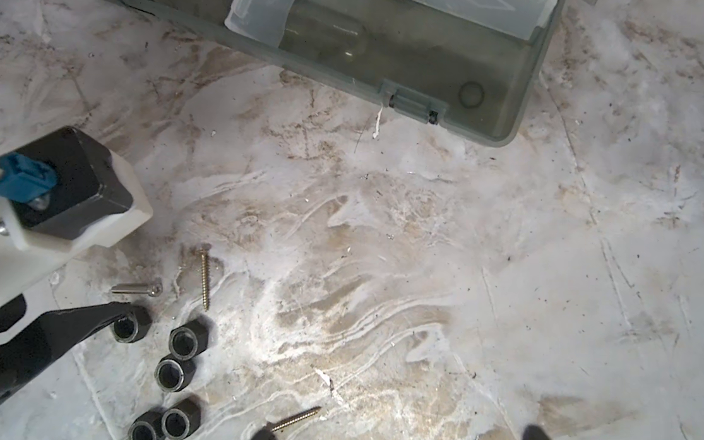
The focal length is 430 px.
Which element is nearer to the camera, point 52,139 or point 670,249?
point 52,139

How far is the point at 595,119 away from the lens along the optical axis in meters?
0.23

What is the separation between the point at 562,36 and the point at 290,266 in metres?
0.21

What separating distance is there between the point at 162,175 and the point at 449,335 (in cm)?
21.4

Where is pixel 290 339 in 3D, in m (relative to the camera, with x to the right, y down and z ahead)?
(-0.037, 0.072, 0.284)

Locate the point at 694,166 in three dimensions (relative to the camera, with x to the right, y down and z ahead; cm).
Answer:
(19.6, -2.8, 22.1)

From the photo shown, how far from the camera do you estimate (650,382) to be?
231 mm

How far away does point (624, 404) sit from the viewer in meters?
0.23

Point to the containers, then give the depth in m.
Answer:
(392, 49), 0.260 m

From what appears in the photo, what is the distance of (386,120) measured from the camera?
10.37 inches

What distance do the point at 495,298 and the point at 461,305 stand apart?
0.02 meters

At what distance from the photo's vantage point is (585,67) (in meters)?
0.23

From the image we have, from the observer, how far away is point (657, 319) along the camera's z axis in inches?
9.00

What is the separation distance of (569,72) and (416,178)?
10.7cm

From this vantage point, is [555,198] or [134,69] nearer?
[555,198]

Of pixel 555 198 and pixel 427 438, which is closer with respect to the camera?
pixel 555 198

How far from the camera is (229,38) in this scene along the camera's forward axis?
0.23 metres

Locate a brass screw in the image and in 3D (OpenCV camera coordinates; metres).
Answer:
(293, 418), at (-0.036, 0.119, 0.283)

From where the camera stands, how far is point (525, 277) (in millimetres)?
246
